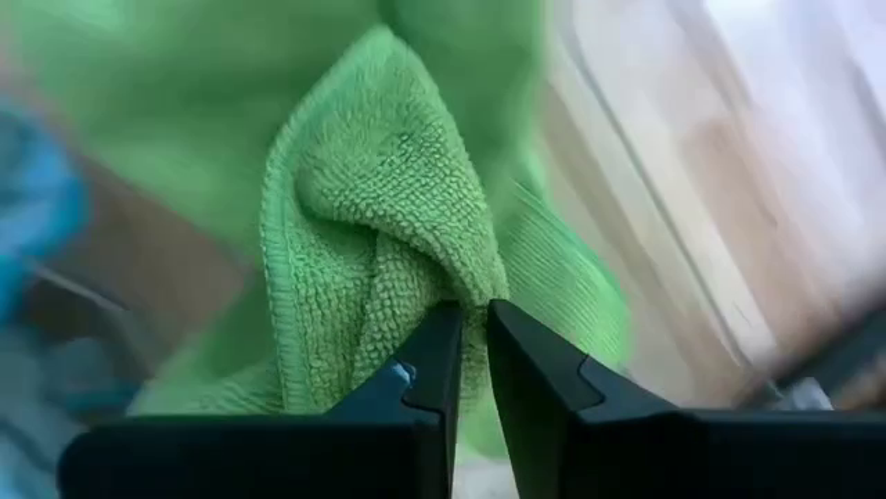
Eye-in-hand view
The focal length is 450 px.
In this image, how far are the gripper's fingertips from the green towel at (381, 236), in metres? 0.033 metres.
